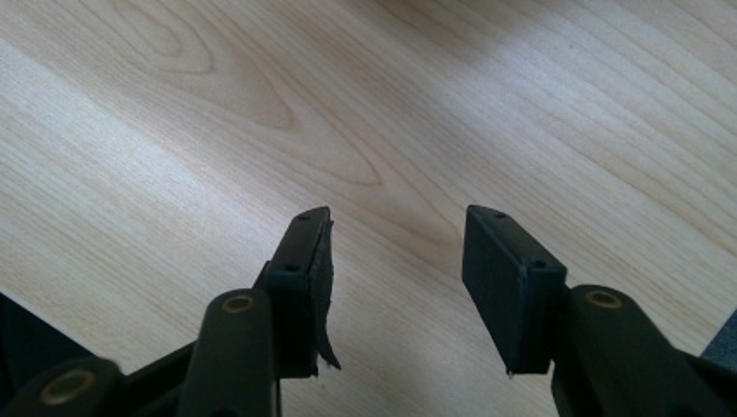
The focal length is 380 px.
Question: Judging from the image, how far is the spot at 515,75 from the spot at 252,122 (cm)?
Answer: 10.0cm

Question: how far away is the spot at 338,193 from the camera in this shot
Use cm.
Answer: 14.4cm

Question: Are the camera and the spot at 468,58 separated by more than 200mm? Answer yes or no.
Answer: No

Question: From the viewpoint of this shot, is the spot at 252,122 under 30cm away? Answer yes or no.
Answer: Yes

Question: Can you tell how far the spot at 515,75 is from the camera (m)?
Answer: 0.141m

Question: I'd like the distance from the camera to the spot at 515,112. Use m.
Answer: 0.142m

